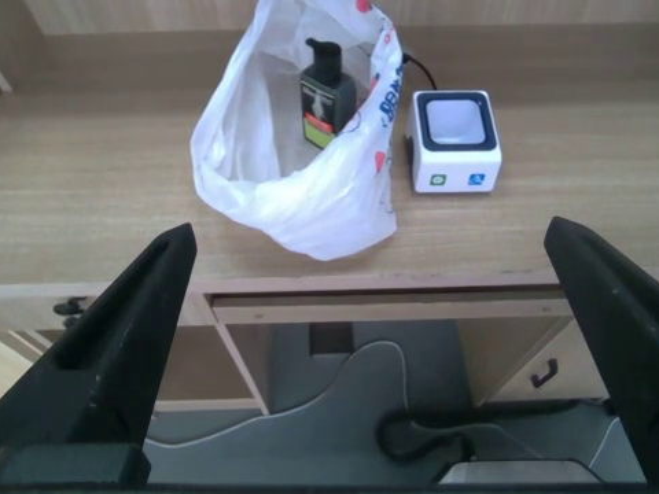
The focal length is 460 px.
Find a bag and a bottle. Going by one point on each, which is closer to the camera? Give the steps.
Bag: pixel (297, 191), depth ≈ 42.6 cm
Bottle: pixel (328, 88), depth ≈ 50.2 cm
Comparison: 42.6 < 50.2
Closer to the camera: bag
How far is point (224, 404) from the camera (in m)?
1.05
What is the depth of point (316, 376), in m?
1.14
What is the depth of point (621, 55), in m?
0.71
